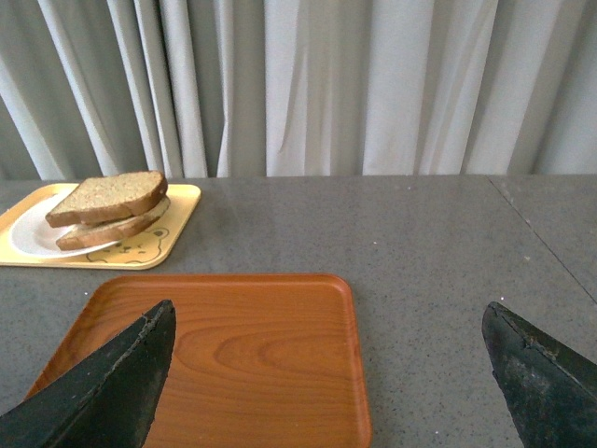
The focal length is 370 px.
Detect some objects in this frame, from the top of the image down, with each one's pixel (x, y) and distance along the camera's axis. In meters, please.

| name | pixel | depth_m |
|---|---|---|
| gray curtain | [177, 88] | 0.615 |
| bread slice | [96, 200] | 0.498 |
| white plate | [30, 234] | 0.556 |
| bread slice | [83, 235] | 0.484 |
| yellow tray | [147, 249] | 0.525 |
| brown wooden tray | [271, 360] | 0.365 |

